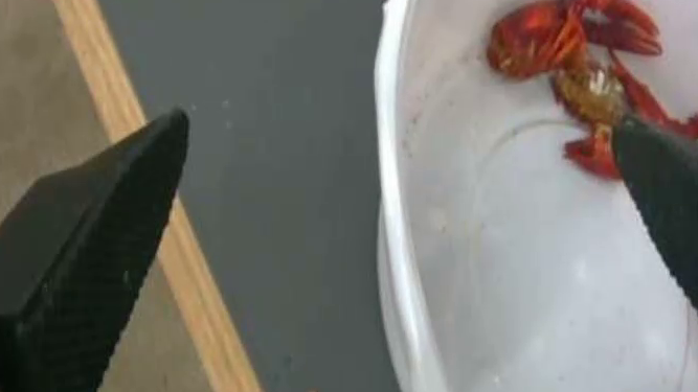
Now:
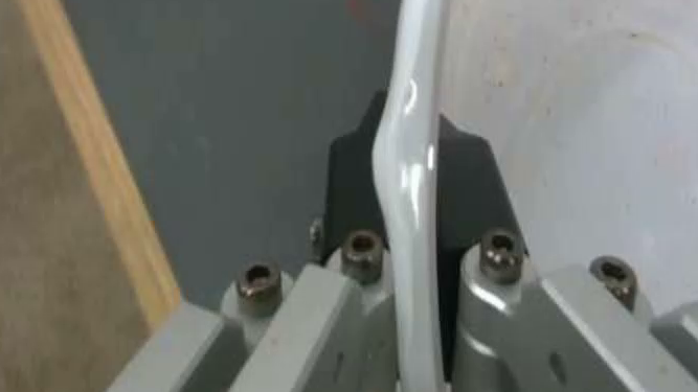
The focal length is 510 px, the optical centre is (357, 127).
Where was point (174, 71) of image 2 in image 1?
[208, 49]
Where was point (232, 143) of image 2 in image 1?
[265, 122]
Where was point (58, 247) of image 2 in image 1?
hidden
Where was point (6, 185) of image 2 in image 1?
out of view
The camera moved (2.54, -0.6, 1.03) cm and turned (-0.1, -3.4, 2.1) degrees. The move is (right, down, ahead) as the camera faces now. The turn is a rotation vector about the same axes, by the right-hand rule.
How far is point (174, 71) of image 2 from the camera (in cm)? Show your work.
Same point in image 1: (208, 49)
Lens distortion: small, but non-square pixels can throw off triangulation
Estimated depth: about 21.9 cm
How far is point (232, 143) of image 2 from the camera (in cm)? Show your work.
Same point in image 1: (265, 122)
Lens distortion: small
Corrected for the turn = (265, 122) rotated by (0.1, 3.4, -2.1) degrees = (296, 124)
Disparity in x = 296 - 232 = 64 px
Pixels from centre = 296 - 357 = -61 px
Depth = (focal length * move right - pixels from centre * move ahead) / disparity = (510 * 2.54 - (-61) * 1.03) / 64 = (1295.4 - (-62.83)) / 64 = 1358.23 / 64 = 21.2 cm
